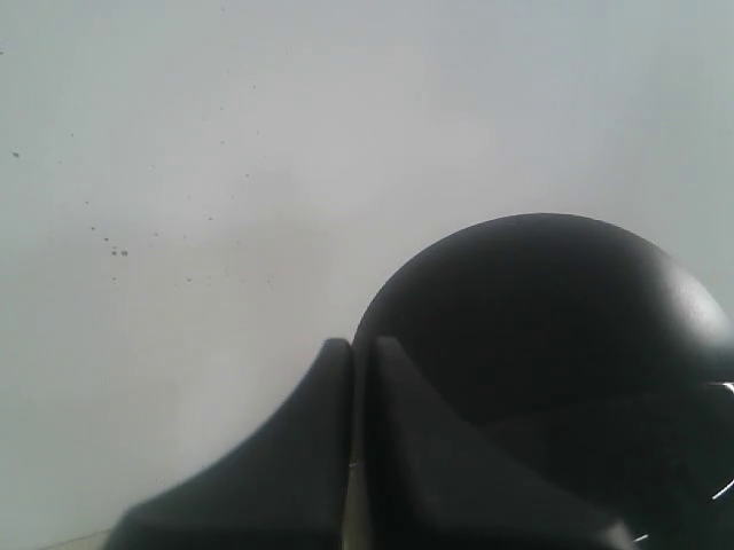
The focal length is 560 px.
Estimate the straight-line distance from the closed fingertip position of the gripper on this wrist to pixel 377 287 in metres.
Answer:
0.60

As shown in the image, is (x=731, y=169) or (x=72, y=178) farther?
(x=731, y=169)

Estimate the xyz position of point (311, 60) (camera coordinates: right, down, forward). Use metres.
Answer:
(-0.059, -0.210, 0.627)

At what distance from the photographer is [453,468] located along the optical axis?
0.07 m

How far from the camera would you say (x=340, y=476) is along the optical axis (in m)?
0.07

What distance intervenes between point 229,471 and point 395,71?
0.64 m

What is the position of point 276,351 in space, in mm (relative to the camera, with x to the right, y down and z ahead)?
(-105, 122, 676)

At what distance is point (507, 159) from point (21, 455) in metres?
0.65

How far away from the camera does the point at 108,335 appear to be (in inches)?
23.57

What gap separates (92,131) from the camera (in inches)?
22.21

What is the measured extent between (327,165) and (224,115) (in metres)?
0.13

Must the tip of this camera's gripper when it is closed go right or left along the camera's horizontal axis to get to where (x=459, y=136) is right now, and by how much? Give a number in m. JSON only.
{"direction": "right", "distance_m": 0.116}

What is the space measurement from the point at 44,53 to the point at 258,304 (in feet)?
1.08

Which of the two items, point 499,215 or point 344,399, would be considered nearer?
point 344,399

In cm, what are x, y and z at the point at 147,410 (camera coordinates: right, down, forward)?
(-23.9, 17.8, 62.5)

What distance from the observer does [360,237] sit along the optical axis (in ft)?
2.27

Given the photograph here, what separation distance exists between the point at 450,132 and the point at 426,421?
0.65 metres

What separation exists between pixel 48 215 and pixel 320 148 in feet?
0.94

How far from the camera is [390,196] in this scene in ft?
2.27

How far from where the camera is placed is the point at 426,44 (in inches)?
26.12

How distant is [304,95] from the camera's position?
632mm

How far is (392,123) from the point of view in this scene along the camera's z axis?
671 mm

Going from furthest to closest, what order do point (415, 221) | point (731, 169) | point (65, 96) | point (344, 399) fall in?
point (731, 169)
point (415, 221)
point (65, 96)
point (344, 399)

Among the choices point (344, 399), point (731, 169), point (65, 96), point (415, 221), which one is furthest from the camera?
point (731, 169)

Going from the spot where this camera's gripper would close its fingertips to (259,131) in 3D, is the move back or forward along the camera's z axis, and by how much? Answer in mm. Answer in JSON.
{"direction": "forward", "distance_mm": 504}

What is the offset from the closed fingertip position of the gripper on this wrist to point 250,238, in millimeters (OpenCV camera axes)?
(-132, -44, 524)

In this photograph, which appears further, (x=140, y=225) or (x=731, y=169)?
(x=731, y=169)
